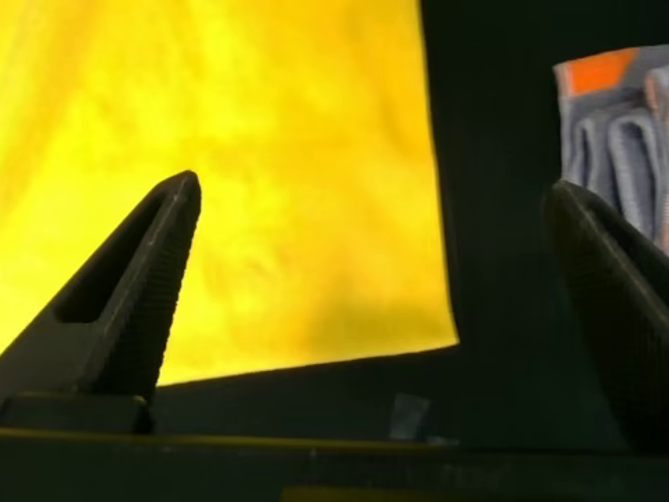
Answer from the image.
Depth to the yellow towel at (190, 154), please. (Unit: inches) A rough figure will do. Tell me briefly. Relative to the camera, the yellow towel at (190, 154) sits at a depth of 10 inches.
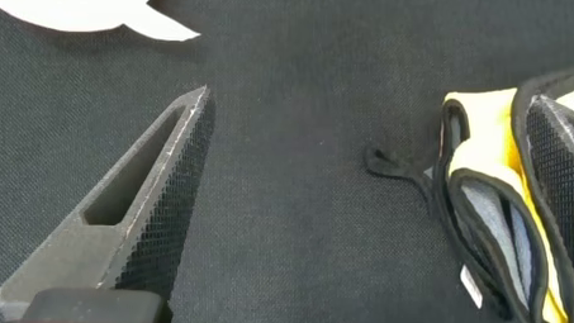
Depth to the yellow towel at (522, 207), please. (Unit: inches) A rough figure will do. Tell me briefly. Relative to the camera, the yellow towel at (522, 207) sits at a depth of 9 inches.
